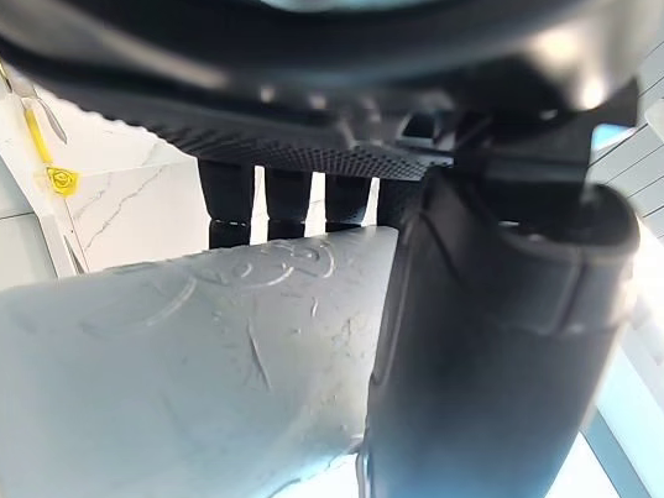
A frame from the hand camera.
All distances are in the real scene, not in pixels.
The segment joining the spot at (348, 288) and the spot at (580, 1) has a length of 8.7 cm.
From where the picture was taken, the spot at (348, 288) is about 11.5 cm away.
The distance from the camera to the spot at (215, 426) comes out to 8.3 cm.
